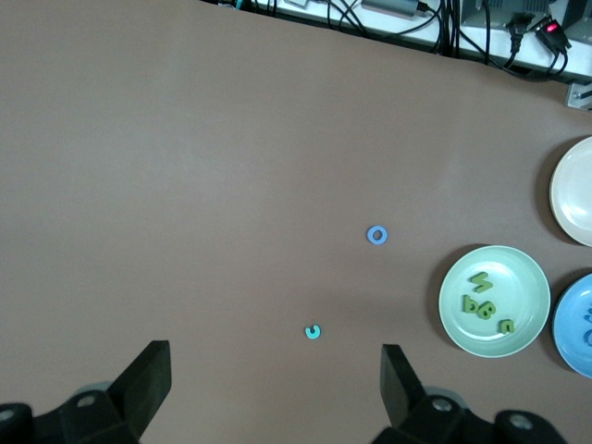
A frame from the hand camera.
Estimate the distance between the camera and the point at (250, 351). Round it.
0.64 m, roughly.
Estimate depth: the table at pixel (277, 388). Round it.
Approximately 0.64 m.
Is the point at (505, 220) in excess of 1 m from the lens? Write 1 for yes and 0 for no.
0
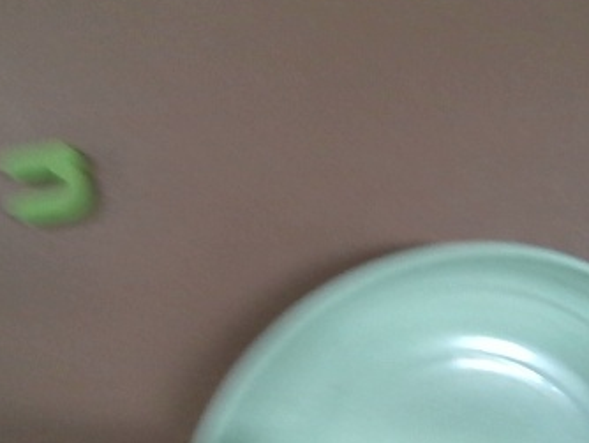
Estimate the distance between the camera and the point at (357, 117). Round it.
0.24 m, roughly.
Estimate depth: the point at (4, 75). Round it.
Approximately 0.23 m.
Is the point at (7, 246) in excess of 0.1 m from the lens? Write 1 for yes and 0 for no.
1
